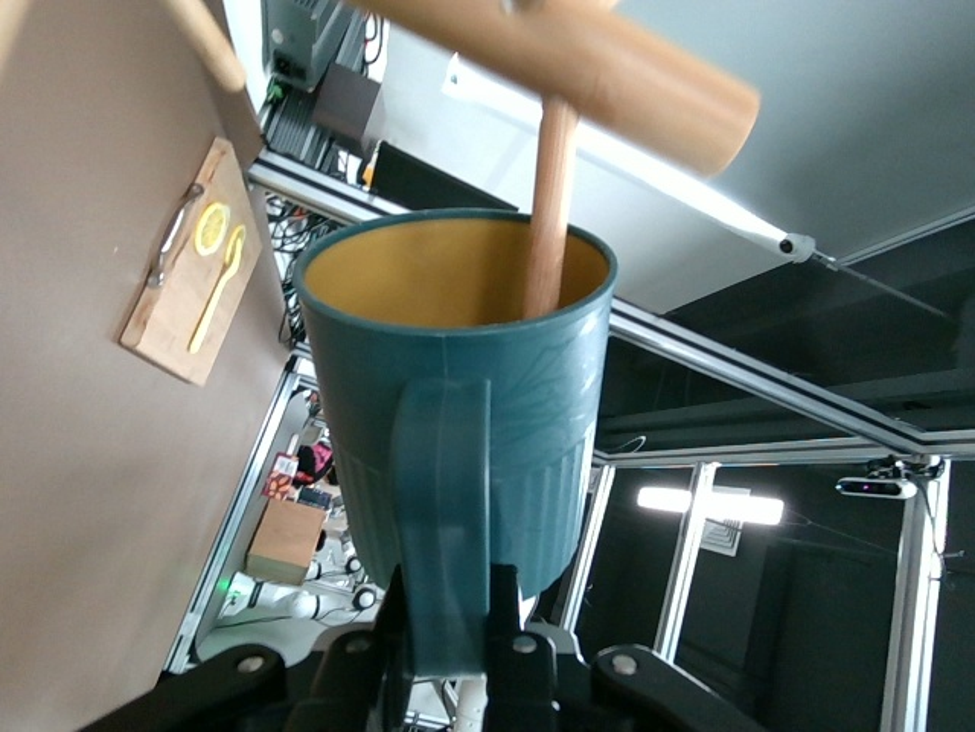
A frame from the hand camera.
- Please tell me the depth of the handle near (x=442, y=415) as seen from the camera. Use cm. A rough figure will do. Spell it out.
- Ten centimetres.
